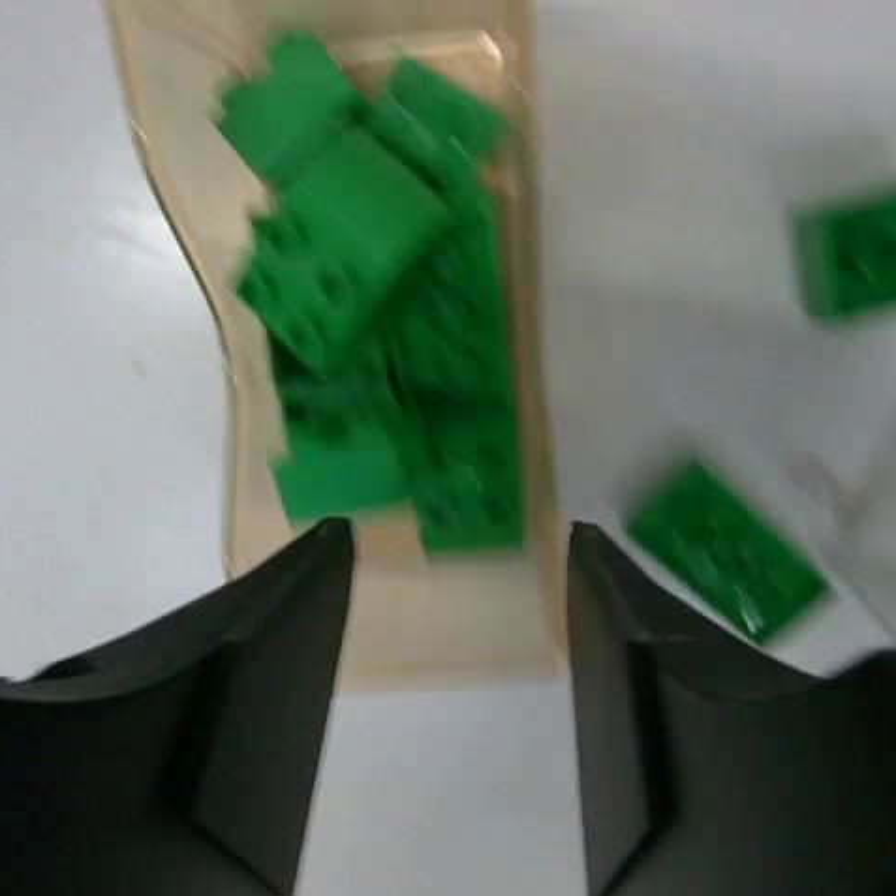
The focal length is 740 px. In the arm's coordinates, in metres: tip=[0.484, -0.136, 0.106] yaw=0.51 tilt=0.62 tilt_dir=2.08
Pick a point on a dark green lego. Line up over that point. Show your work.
Dark green lego: at (278, 117)
Going straight down, the gripper lands at: (457, 461)
Error right in the picture ≈ -0.041 m
Error up in the picture ≈ 0.087 m
Picture right, in the arm's axes = (cos(yaw), sin(yaw)) = (cos(0.51), sin(0.51)) = (0.873, 0.488)
Picture up, in the arm's axes = (-sin(yaw), cos(yaw)) = (-0.488, 0.873)
Move = error right × picture right + error up × picture up = -0.041 × (0.873, 0.488) + 0.087 × (-0.488, 0.873) = (-0.078, 0.056) m
Target = tip + move = (0.484, -0.136) + (-0.078, 0.056) = (0.406, -0.080) m
Length of the move = √((-0.078)² + 0.056²) = 0.096 m
Lined up before moving (within 0.02 m)? 0.096 ≥ 0.02, so no
